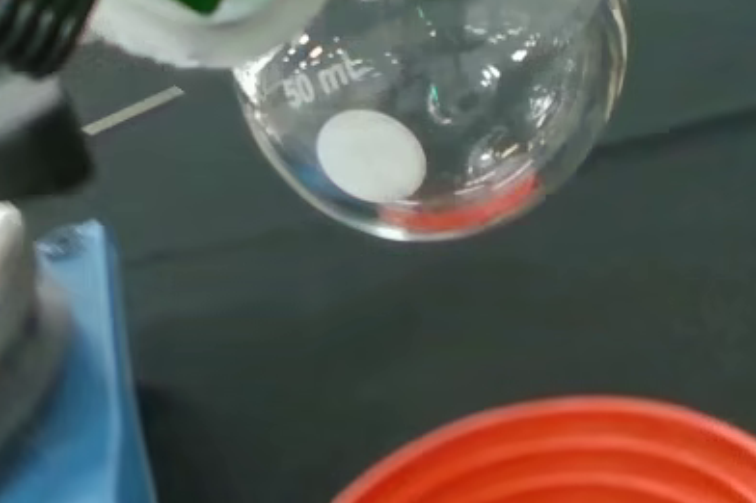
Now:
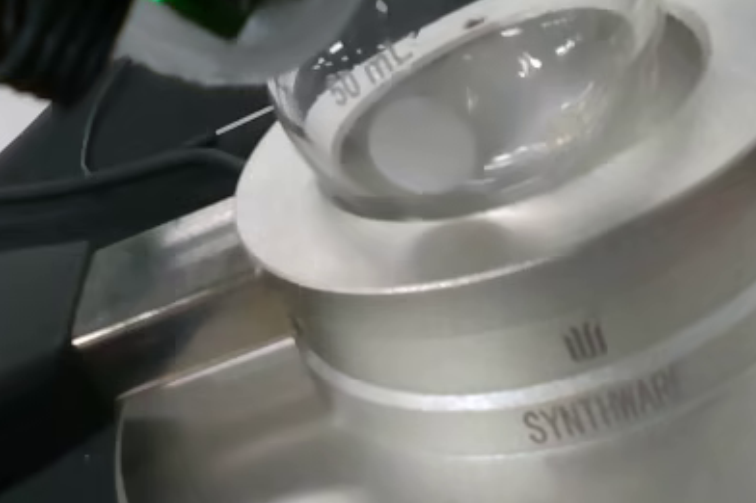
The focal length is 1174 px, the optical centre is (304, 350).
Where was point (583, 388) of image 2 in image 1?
out of view
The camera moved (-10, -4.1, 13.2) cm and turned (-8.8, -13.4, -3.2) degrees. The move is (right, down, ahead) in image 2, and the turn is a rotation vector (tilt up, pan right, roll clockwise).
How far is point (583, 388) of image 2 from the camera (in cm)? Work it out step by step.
Match in image 1: out of view, so can't triangulate
Estimated depth ≈ 13.4 cm
